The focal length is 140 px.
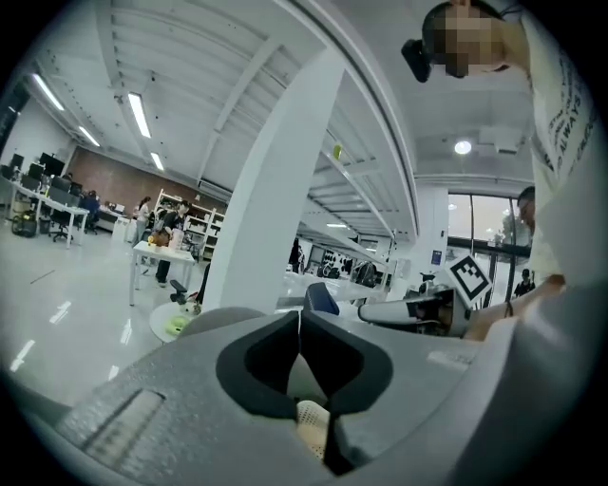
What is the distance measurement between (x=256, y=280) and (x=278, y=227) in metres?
0.191

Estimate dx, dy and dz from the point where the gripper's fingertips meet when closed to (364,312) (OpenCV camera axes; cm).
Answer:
(7.7, 4.4, 6.3)

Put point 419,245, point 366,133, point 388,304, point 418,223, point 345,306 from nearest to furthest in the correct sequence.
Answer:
point 388,304
point 366,133
point 345,306
point 418,223
point 419,245

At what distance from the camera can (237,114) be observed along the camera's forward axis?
155.3 centimetres

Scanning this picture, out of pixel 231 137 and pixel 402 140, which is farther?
pixel 231 137

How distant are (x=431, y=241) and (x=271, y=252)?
5416 mm

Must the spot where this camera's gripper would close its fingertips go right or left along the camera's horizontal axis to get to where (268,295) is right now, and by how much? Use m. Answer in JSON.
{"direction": "left", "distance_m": 0.124}

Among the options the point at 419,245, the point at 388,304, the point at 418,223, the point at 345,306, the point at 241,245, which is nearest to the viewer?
the point at 388,304

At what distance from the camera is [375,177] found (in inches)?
89.84

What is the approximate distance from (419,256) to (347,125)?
4.530 m

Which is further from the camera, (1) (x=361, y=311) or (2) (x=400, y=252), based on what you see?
(2) (x=400, y=252)

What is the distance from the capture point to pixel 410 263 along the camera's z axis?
4026 millimetres

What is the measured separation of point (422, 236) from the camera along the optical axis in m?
3.945

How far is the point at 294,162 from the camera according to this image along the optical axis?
19.23 inches

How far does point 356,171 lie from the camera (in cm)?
204.7

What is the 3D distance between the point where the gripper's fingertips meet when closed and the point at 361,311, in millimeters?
109

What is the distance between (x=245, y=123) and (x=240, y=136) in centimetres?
35.2

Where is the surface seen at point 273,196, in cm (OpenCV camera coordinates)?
(-9.3, -14.3, 45.2)

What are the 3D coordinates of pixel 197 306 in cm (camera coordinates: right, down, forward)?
(-74.2, 46.7, 83.7)

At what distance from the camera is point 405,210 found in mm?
2540

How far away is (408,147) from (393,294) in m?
4.648

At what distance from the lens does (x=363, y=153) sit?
183.1 cm

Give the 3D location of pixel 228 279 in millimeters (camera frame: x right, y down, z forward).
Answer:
(-214, 114, 386)

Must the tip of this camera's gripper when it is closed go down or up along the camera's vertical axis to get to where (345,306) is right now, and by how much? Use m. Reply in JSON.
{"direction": "down", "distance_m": 0.930}

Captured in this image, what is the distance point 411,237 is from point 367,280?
2861 millimetres

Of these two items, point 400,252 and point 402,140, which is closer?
point 402,140

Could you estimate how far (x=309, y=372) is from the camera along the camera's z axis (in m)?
0.323
